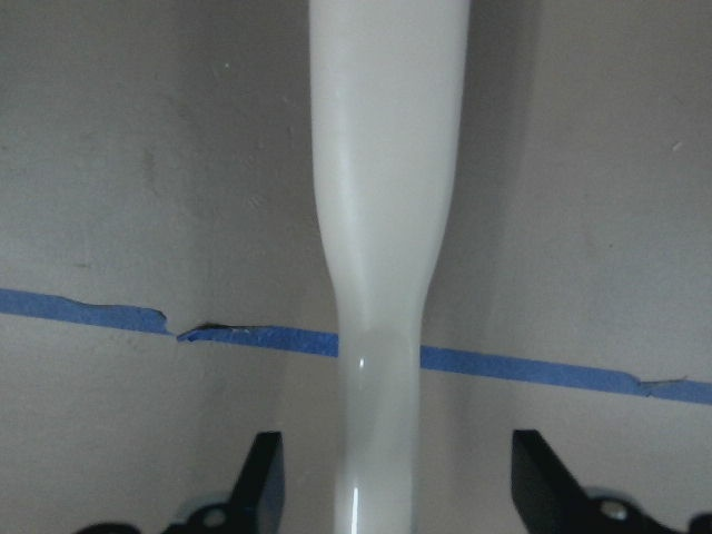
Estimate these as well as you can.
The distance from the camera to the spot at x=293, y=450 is 217 millimeters.
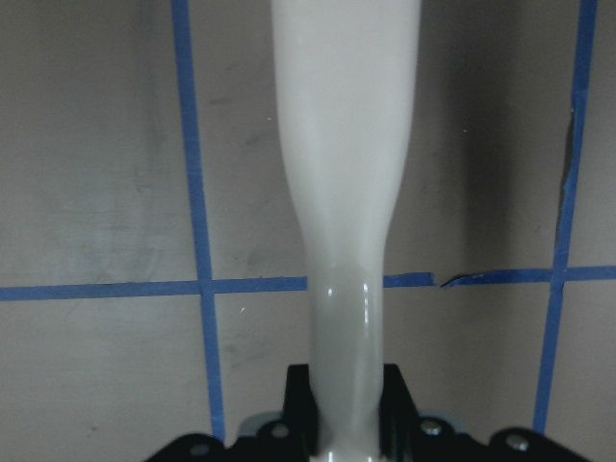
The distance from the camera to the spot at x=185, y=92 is 268 millimeters.
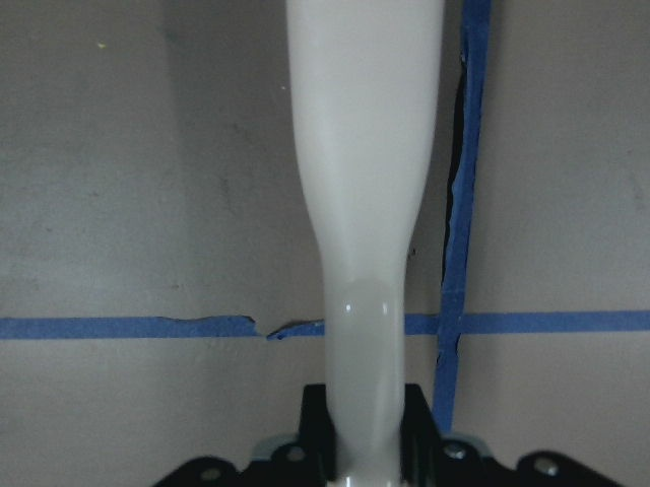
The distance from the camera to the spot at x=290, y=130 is 176 millimeters.
